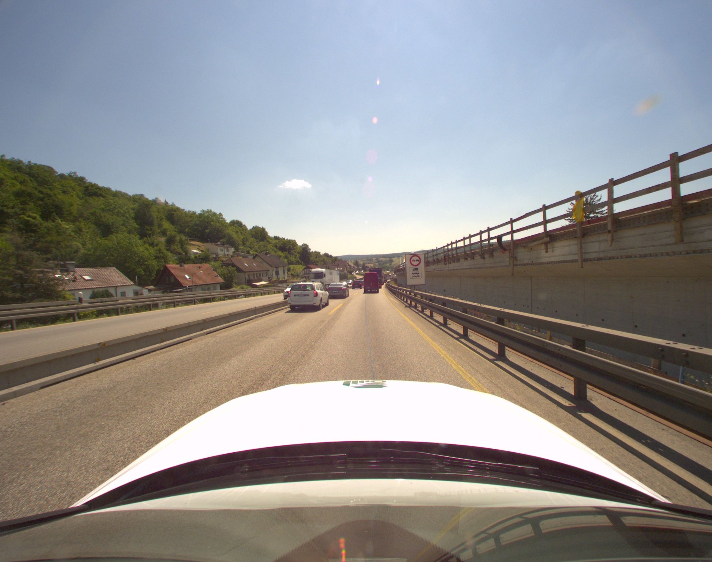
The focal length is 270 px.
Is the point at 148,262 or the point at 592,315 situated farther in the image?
the point at 148,262

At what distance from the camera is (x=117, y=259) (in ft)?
176

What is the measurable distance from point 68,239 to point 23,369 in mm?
71786

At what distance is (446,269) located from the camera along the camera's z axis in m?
23.8

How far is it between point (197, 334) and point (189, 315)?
6.70 meters

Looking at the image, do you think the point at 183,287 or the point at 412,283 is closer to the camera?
the point at 412,283

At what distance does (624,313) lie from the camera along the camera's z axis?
8.66m

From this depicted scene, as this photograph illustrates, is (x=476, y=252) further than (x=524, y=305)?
Yes

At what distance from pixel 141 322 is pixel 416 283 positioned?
1411 cm

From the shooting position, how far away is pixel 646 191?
22.0ft

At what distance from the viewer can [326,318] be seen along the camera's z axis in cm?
1139

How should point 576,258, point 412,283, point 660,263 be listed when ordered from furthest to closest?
point 412,283 > point 576,258 > point 660,263

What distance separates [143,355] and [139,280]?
62.9 meters

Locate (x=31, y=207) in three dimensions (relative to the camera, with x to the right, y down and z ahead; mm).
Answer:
(-73393, -15716, 59266)

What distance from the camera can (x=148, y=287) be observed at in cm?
5420

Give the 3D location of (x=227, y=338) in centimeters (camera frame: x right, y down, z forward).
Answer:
(-377, 165, 749)

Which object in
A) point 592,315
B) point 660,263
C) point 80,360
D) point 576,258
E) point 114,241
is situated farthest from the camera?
point 114,241

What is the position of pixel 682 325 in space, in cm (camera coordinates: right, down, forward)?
(855, 120, 709)

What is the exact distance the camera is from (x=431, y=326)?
353 inches

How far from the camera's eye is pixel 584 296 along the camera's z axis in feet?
33.3

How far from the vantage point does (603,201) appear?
25.9 feet

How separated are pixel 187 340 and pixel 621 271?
42.7ft

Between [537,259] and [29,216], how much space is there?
84.8 meters
